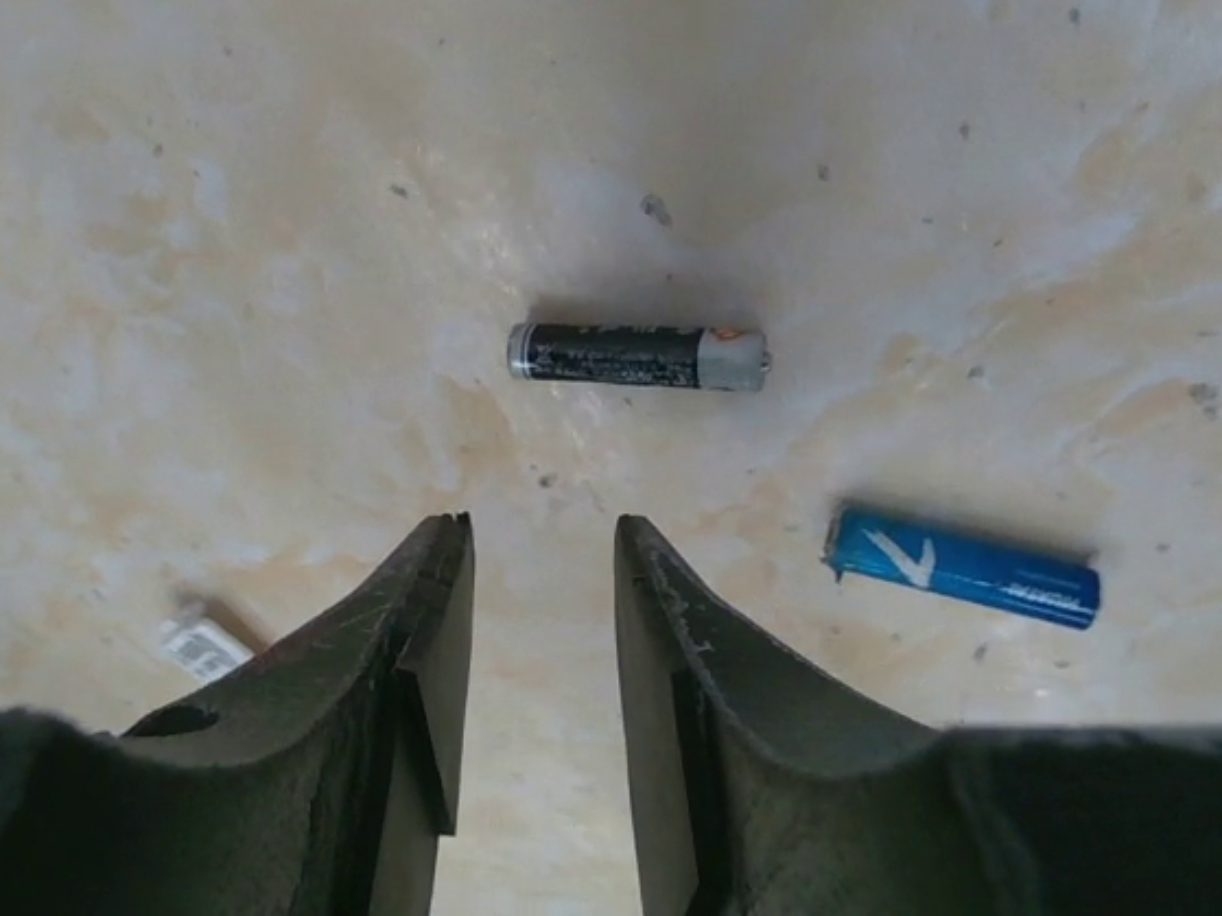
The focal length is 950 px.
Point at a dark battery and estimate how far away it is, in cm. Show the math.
Pixel: (648, 357)
Opposite edges: (508, 349), (770, 362)
Size in pixels = √((770 - 508)² + (362 - 349)²) = 262 px
True size ≈ 4.3 cm
Distance = focal length × true size / size in pixels = 950 × 4.3 / 262 = 15.6 cm
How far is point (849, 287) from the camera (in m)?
0.144
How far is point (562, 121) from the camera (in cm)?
14.5
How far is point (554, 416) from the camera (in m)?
0.174
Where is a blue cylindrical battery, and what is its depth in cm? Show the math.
Pixel: (952, 565)
Opposite edges: (828, 534), (1099, 597)
Size in pixels = √((1099 - 828)² + (597 - 534)²) = 278 px
True size ≈ 4.3 cm
Distance = focal length × true size / size in pixels = 950 × 4.3 / 278 = 14.7 cm
